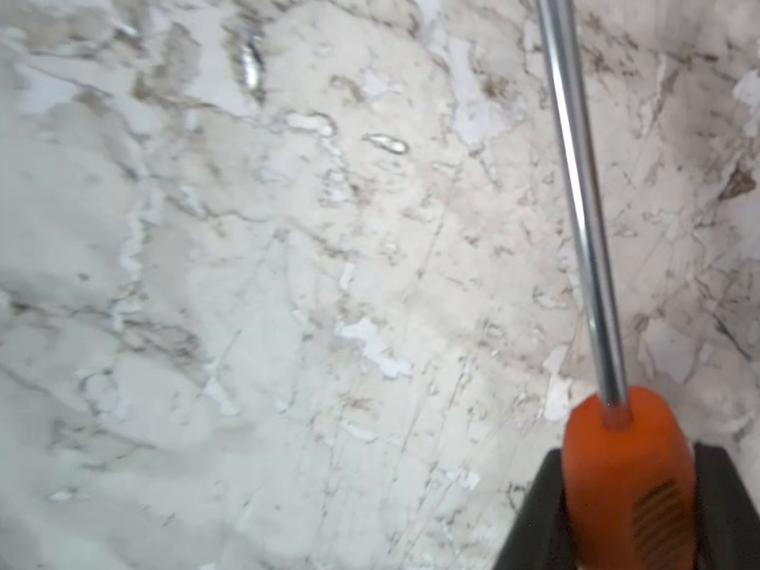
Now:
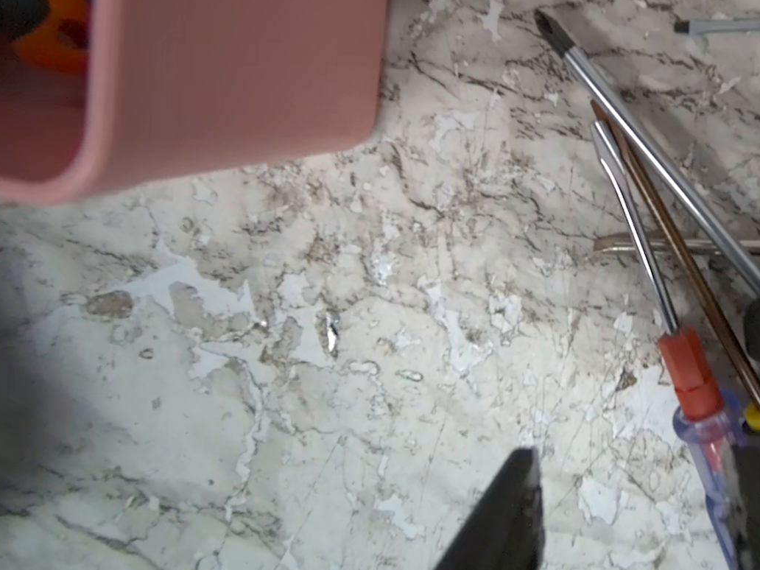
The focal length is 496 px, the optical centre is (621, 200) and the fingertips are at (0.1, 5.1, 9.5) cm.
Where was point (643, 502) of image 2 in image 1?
[733, 360]
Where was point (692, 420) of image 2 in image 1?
out of view
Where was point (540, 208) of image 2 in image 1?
out of view
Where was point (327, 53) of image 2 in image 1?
out of view
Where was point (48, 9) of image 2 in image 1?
out of view
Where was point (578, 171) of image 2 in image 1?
out of view
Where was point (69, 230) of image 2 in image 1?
out of view
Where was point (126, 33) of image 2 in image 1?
out of view
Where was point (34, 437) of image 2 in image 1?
out of view
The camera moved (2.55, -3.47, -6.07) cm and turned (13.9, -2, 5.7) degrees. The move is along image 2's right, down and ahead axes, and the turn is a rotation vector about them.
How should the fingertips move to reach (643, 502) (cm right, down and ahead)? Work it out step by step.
Match in image 1: (733, 360)
Lens distortion: small
With the camera's turn undone = (733, 360) rotated by (-13.9, 2, -5.7) degrees = (790, 494)
Disparity in x = 790 - 643 = 147 px
Pixels from centre = 790 - 621 = 169 px
Depth = (focal length * move right - pixels from centre * move ahead) / disparity = (496 * 2.55 - 169 * (-6.07)) / 147 = (1264.8 - (-1025.83)) / 147 = 2290.63 / 147 = 15.6 cm
Right of the camera ≈ 0.7 cm
Down from the camera ≈ 8.9 cm
From the fingertips = (right, down, depth) - fingertips = (0.7, 8.9, 15.6) - (0.1, 5.1, 9.5) = (0.6, 3.8, 6.1) cm
Between the fingers? no
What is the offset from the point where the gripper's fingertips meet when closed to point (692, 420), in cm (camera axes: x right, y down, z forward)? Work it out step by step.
Match in image 1: out of view, so can't triangulate
Depth by eye ≈ 14.1 cm
Right of the camera ≈ 2.0 cm
Down from the camera ≈ 5.8 cm
From the fingertips = (right, down, depth) - fingertips = (2.0, 5.8, 14.1) - (0.1, 5.1, 9.5) = (1.9, 0.7, 4.6) cm
Between the fingers? no
